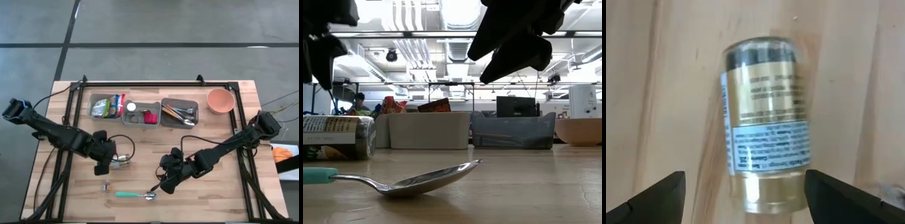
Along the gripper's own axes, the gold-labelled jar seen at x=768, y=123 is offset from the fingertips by 1.7 centimeters to the right, 1.3 centimeters up and 4.6 centimeters forward.
